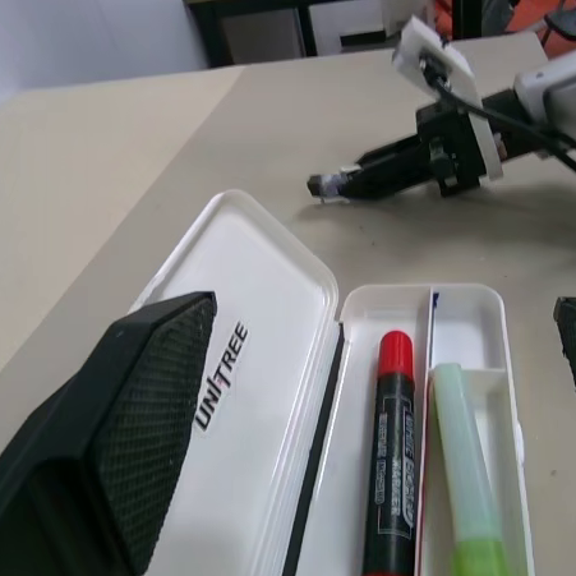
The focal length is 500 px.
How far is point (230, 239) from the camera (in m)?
0.23
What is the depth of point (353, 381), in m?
0.26
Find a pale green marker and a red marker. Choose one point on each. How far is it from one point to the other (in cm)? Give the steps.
Pale green marker: at (479, 562), depth: about 16.2 cm
Red marker: at (392, 493), depth: about 18.9 cm
Difference in the image plane: about 2.9 cm
Depth difference = 18.9 - 16.2 = 2.7 cm
Distance = sqrt(difference in the image plane^2 + depth difference^2) = sqrt(2.9^2 + 2.7^2) = 4.0 cm
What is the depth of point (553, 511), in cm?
19.5
